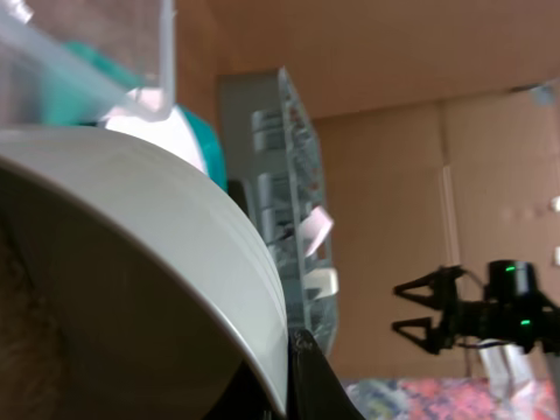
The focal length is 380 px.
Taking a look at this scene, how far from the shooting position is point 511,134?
1.262m

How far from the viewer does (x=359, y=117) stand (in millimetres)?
1328

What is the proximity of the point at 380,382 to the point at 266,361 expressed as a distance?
1279 mm

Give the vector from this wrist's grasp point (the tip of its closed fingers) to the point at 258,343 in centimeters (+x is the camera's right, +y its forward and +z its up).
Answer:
(-0.4, -2.9, 1.1)

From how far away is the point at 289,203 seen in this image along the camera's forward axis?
554 mm

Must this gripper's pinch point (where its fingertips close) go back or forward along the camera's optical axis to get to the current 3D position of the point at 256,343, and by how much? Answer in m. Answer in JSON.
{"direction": "back", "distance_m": 0.030}

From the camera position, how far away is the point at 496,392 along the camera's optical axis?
113.4 centimetres

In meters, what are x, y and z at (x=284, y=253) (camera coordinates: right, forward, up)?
(0.006, 0.551, -0.064)

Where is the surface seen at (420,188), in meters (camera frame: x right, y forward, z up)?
(0.481, 1.287, 0.073)

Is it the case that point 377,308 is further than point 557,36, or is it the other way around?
point 377,308

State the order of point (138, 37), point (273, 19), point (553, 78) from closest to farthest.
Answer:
point (138, 37), point (273, 19), point (553, 78)

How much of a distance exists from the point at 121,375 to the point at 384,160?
1268mm

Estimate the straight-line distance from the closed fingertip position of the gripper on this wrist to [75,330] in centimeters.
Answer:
7.5

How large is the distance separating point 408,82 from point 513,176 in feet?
1.684

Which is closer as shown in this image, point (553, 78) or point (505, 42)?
point (505, 42)

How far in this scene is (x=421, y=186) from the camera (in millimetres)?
1287

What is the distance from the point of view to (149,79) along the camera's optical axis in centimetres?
18.0

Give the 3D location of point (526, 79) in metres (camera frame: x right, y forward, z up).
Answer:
(0.816, 1.230, 0.430)

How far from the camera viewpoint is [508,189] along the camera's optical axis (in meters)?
1.256

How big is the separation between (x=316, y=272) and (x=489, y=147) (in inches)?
30.06

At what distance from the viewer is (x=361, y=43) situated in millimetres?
814

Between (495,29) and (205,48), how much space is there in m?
0.693

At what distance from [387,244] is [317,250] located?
309mm

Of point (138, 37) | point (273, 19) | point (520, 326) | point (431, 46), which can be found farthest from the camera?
point (431, 46)

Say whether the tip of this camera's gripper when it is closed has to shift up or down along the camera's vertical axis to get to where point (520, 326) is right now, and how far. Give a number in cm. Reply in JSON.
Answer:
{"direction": "down", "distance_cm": 14.0}

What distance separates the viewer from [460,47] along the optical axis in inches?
35.80

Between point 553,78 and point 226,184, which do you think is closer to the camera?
point 226,184
